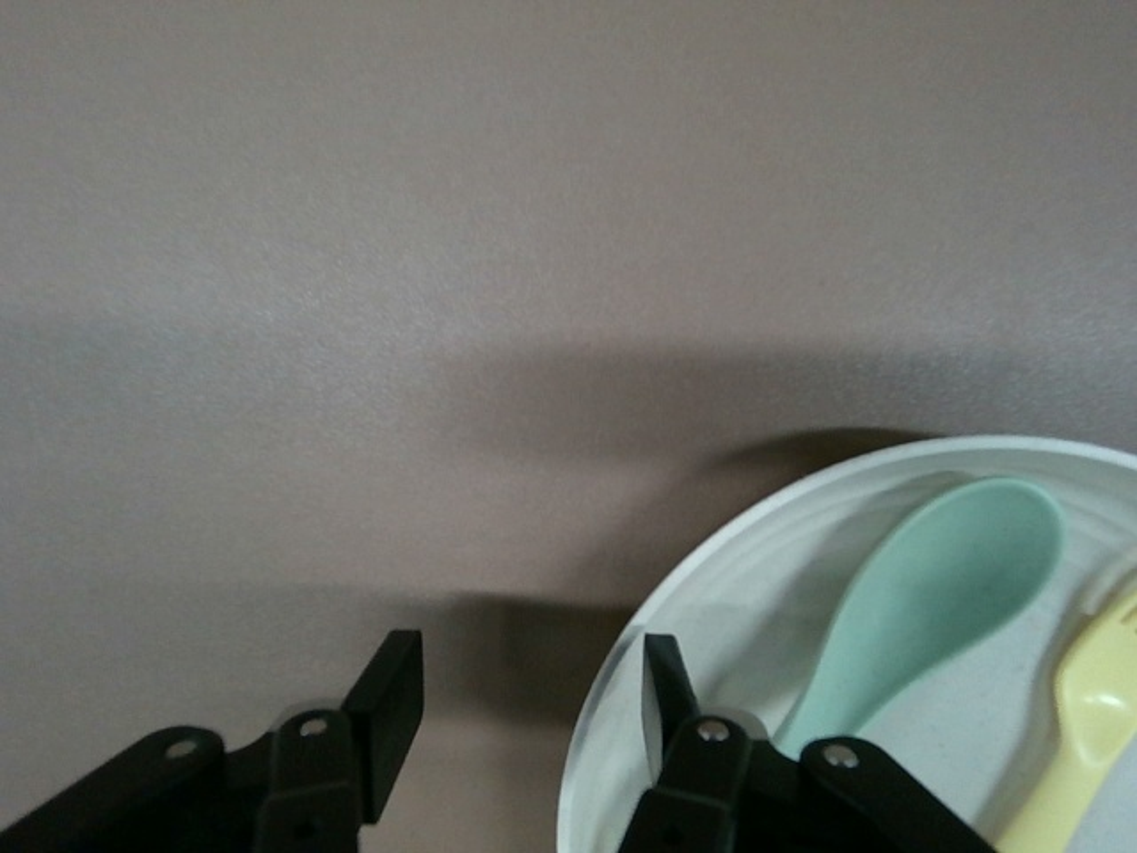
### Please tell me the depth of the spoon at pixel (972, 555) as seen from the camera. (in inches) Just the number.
6.4

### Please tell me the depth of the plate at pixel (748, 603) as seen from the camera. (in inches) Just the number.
6.8

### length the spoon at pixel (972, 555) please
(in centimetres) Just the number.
6.9

